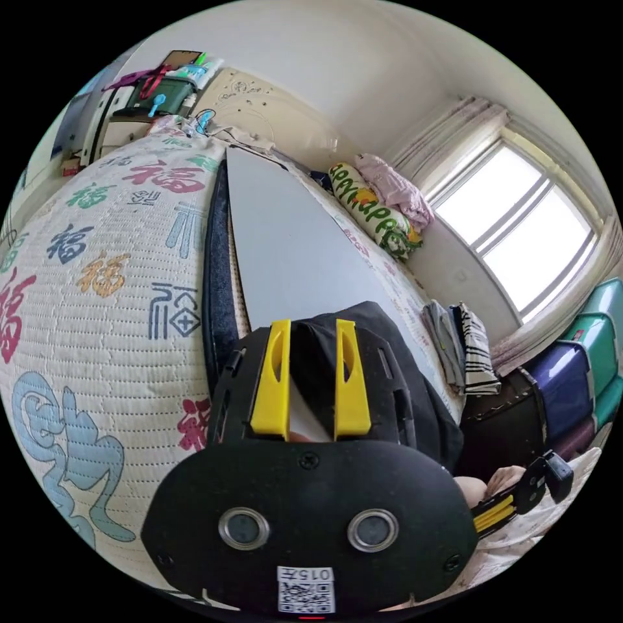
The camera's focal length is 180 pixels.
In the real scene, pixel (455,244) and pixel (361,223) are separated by 97 cm, point to point.
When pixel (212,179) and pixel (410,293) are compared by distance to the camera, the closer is pixel (212,179).
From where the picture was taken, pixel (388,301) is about 60 cm away.
